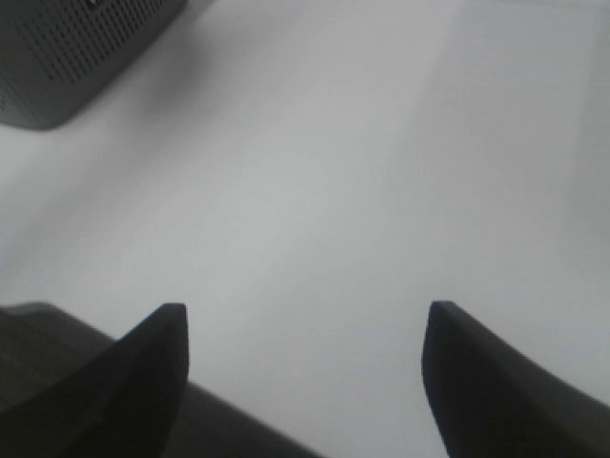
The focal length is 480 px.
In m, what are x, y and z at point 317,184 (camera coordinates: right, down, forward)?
(0.012, -0.027, 0.465)

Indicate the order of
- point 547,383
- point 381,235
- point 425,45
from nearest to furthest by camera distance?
point 547,383, point 381,235, point 425,45

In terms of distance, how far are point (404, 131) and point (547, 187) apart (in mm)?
143

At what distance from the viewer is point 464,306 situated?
14.54 inches

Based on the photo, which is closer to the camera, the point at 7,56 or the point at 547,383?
the point at 547,383

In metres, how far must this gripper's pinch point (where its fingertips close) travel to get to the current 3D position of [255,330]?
0.277

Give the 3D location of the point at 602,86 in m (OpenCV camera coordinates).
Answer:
(0.295, -0.125, 0.476)

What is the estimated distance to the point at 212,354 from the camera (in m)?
0.381

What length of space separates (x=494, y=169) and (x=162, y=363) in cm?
40.3

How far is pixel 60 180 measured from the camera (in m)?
0.533

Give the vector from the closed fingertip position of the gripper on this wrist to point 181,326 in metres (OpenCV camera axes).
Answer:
(-0.029, -0.005, -0.008)

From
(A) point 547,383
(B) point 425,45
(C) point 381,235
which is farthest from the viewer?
(B) point 425,45

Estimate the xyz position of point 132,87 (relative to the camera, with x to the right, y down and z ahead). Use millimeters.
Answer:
(-221, -160, 614)

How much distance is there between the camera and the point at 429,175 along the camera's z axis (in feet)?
1.473

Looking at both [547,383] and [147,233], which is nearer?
[547,383]

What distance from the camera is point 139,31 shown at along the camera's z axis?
653mm

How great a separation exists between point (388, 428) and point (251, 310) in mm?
140

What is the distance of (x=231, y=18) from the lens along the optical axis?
0.668m

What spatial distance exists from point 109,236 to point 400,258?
0.931ft

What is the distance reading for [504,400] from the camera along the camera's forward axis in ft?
0.261

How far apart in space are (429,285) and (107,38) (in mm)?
505

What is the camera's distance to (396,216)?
16.86 inches

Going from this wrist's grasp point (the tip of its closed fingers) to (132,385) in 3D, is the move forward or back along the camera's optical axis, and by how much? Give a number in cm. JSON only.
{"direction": "back", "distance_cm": 3.5}

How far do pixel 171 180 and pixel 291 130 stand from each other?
139 mm

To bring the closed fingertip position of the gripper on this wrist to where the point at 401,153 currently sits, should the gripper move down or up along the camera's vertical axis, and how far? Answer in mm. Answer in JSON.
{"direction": "up", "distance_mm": 90}

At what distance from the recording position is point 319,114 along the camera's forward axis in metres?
0.524
